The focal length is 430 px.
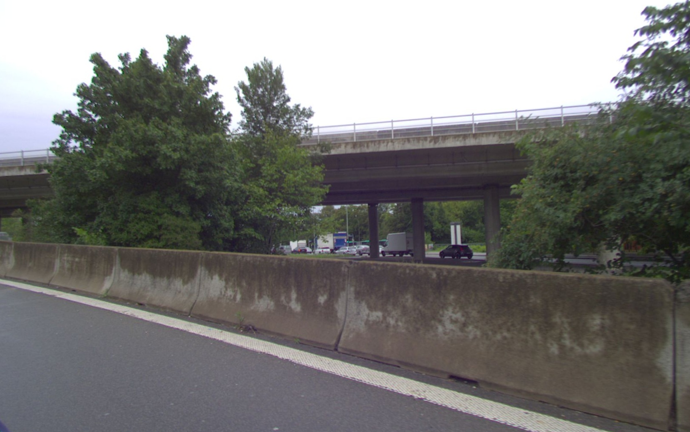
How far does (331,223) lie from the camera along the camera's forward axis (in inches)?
794

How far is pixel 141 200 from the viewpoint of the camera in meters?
12.0

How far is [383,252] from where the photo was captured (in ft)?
193

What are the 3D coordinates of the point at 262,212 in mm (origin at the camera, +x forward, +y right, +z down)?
(15863, -3084, -123)

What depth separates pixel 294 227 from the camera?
1891 centimetres

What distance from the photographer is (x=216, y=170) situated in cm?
1249

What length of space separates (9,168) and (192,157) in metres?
31.2

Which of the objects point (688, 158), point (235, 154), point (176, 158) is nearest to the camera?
point (688, 158)

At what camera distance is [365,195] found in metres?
44.6

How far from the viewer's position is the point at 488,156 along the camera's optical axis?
26.7 meters

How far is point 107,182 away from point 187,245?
8.44 ft

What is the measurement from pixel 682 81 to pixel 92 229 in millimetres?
13306

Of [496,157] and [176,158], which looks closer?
[176,158]

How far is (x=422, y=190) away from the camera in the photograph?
3594cm

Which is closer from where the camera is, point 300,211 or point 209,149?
point 209,149

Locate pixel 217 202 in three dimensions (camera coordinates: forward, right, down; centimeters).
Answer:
(1331, -401, -40)

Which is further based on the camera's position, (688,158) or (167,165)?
(167,165)

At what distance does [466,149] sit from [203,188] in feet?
54.5

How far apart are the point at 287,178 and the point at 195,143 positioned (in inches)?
199

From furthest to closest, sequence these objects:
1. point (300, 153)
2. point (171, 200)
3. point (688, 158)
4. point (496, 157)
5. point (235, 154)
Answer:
point (496, 157), point (300, 153), point (235, 154), point (171, 200), point (688, 158)

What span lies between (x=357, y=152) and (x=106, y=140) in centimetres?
1534

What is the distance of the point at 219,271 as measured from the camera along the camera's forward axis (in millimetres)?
6406

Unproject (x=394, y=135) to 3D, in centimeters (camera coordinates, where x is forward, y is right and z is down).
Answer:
(2692, 316, -490)
